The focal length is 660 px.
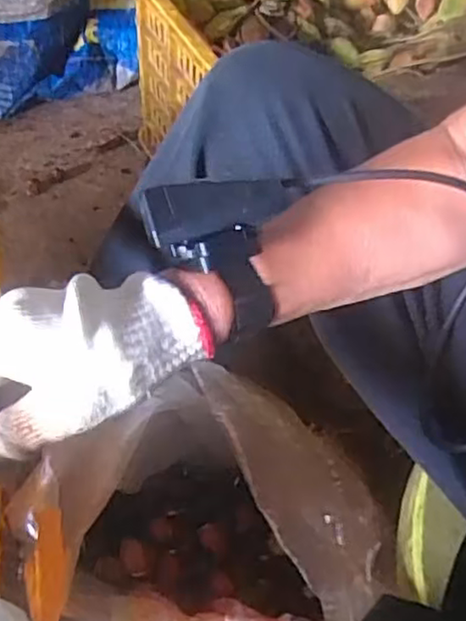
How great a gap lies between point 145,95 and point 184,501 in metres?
0.643

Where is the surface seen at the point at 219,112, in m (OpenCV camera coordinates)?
(-0.011, -0.150, 0.491)

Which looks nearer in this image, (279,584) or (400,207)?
(400,207)

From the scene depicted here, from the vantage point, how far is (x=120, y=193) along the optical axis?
3.428 ft

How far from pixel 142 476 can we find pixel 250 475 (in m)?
0.135

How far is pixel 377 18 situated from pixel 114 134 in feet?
1.483

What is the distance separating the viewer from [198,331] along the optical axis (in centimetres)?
33.0

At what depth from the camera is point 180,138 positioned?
54.5 centimetres

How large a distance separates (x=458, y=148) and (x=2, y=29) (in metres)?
0.920

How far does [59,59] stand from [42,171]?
0.233m

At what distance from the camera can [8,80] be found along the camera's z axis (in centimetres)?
110.6

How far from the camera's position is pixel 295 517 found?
0.597 metres

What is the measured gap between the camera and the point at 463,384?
1.354 feet

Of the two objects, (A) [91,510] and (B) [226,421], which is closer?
(A) [91,510]

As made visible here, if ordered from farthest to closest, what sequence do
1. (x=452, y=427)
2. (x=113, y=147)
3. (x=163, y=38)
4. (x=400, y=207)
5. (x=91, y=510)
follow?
(x=113, y=147), (x=163, y=38), (x=91, y=510), (x=452, y=427), (x=400, y=207)

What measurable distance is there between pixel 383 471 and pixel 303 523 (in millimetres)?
238

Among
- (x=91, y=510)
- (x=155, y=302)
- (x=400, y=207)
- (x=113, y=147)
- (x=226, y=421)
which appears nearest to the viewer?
(x=155, y=302)

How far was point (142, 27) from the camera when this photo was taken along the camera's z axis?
911 millimetres

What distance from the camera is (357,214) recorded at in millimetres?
357

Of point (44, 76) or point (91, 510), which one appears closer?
point (91, 510)

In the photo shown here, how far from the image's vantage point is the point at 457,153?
372 millimetres

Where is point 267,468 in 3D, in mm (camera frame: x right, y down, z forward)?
(27, 135, 600)

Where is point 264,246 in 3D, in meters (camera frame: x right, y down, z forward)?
(0.016, -0.034, 0.350)
